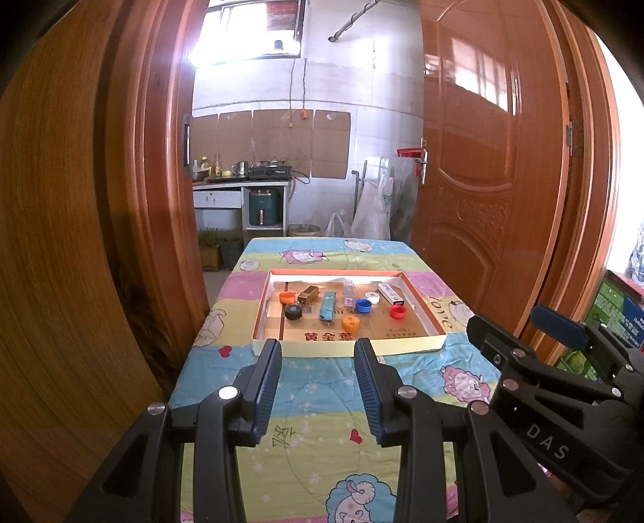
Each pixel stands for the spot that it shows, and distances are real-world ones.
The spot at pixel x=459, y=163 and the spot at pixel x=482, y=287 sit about 49.4 cm from each other.
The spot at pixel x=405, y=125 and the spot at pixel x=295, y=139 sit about 106.6 cm from each other.
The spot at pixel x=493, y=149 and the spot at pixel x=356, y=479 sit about 92.6 cm from each other.
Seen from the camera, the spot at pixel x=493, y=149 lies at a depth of 58.2 cm.
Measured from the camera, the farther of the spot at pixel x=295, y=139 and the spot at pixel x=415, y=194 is the spot at pixel x=295, y=139.
